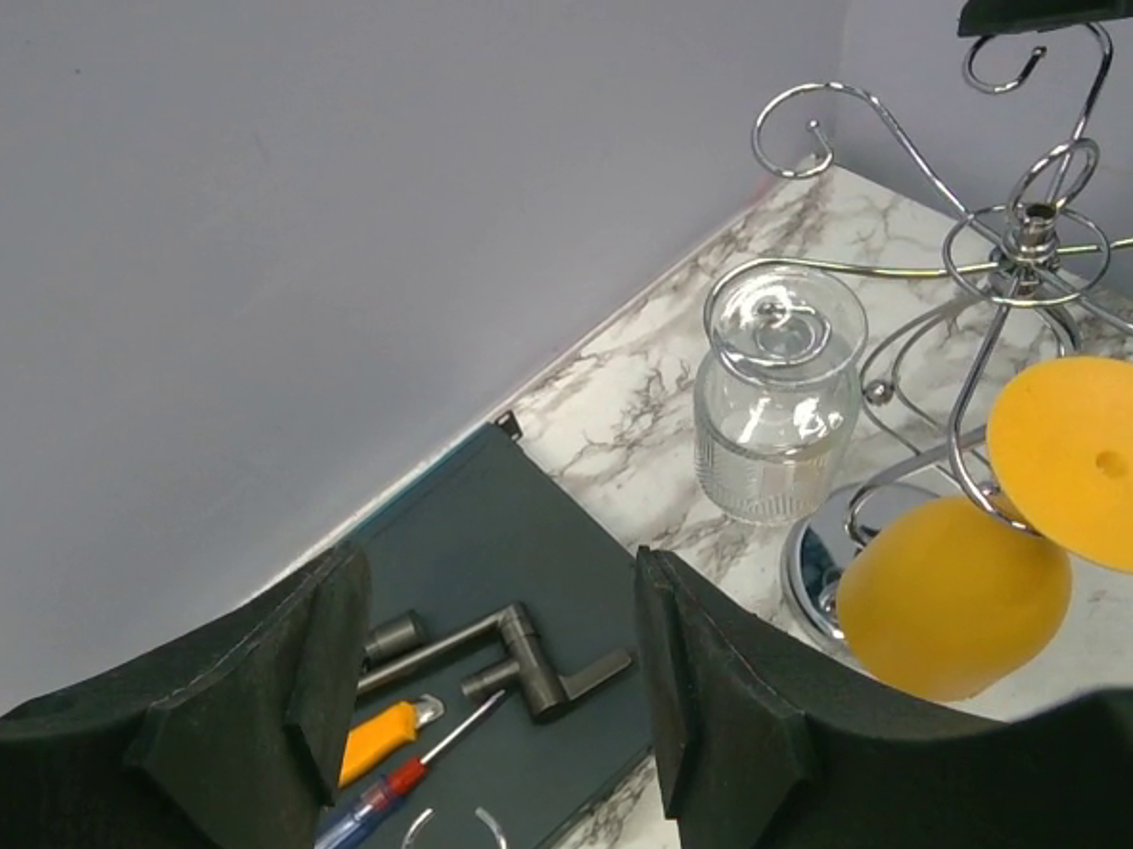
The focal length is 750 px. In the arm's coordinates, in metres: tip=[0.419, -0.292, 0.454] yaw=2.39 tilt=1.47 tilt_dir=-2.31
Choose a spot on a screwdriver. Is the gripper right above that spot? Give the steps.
Screwdriver: at (384, 796)
Going straight down, the gripper lands at: (653, 844)
Gap right in the image ≈ -0.173 m
Gap up in the image ≈ 0.033 m
Image right, in the arm's axes = (cos(yaw), sin(yaw)) = (cos(2.39), sin(2.39)) = (-0.731, 0.683)
Image up, in the arm's axes = (-sin(yaw), cos(yaw)) = (-0.683, -0.731)
Move = gap right × image right + gap up × image up = -0.173 × (-0.731, 0.683) + 0.033 × (-0.683, -0.731) = (0.104, -0.142) m
Target = tip + move = (0.419, -0.292) + (0.104, -0.142) = (0.523, -0.434) m
Length of the move = √(0.104² + (-0.142)²) = 0.176 m
Lined up (within 0.02 m)? 0.176 ≥ 0.02, so no
